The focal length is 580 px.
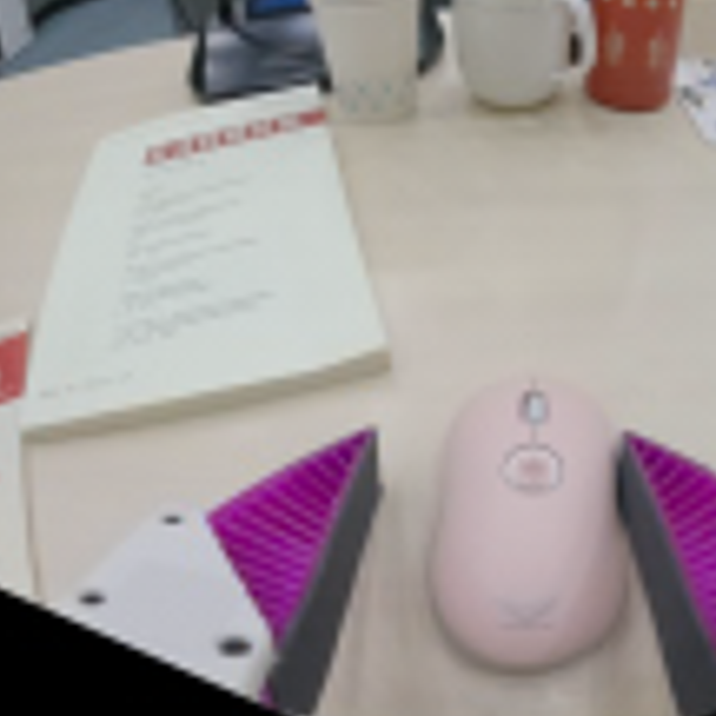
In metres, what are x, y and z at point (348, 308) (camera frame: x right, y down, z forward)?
(-0.004, -0.021, 0.248)

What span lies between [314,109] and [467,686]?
34.4cm

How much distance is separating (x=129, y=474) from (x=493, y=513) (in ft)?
0.50

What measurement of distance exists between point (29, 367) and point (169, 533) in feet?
0.65

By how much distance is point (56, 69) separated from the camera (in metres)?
0.56

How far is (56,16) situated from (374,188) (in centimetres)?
506.2

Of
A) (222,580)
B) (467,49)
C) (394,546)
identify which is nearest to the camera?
(222,580)

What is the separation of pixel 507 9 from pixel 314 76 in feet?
0.53

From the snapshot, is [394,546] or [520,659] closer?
[520,659]

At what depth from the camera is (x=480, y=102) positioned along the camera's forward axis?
14.28 inches

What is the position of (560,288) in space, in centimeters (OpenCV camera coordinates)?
(9.1, -3.0, 25.1)

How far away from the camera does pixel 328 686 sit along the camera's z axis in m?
0.17

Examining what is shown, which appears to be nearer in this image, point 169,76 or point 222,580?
point 222,580

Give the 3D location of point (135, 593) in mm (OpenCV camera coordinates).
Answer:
(-42, 44, 91)

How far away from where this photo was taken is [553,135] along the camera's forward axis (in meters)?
0.33

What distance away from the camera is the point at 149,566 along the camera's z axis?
0.10m

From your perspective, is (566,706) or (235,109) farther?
(235,109)

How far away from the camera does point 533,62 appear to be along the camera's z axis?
0.31m

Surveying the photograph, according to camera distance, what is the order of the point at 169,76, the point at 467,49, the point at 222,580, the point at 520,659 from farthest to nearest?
1. the point at 169,76
2. the point at 467,49
3. the point at 520,659
4. the point at 222,580

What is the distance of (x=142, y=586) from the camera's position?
94 millimetres

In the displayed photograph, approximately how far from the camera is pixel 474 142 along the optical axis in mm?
334

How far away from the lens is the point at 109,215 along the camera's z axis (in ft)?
1.07

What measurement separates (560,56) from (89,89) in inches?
17.76
